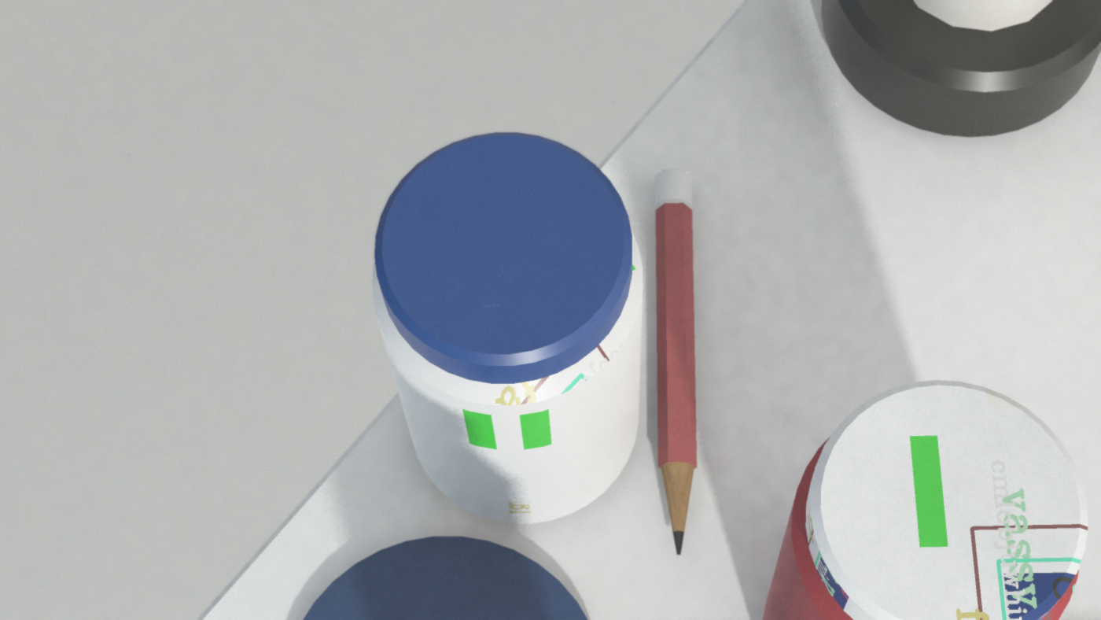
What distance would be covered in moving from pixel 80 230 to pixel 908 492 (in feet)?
4.077

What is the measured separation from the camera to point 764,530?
0.535 meters

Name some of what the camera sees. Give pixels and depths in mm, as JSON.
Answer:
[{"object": "pencil", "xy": [675, 343], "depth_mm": 547}]

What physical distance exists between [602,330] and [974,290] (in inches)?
6.51

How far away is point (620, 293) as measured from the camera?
437 mm

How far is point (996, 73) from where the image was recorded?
550 mm

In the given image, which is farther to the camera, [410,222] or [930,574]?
[410,222]

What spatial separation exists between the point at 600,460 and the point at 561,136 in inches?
42.99

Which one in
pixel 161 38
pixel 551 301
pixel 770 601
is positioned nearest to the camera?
pixel 551 301

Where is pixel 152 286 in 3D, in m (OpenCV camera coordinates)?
(-0.317, -0.019, 1.543)

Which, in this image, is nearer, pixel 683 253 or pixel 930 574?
pixel 930 574

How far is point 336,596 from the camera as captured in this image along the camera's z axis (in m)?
0.527

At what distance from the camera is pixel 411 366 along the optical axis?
1.479 ft

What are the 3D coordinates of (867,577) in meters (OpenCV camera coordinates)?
(0.066, 0.056, 0.405)

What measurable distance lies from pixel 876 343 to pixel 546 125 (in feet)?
3.445

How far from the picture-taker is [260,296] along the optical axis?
1.536 metres

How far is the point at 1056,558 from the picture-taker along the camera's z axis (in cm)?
40.6

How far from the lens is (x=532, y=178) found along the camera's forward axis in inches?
17.63
